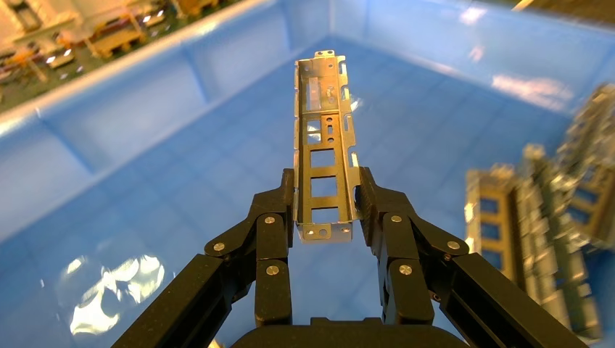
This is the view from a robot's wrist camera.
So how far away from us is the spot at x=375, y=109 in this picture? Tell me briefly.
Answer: Roughly 31.7 centimeters from the viewpoint.
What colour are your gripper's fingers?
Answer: They are black.
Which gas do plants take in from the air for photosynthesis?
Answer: Carbon dioxide.
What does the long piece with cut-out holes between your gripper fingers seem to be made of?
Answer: It seems to be made of thin sheet metal.
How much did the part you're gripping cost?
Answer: Can't tell from a photo.
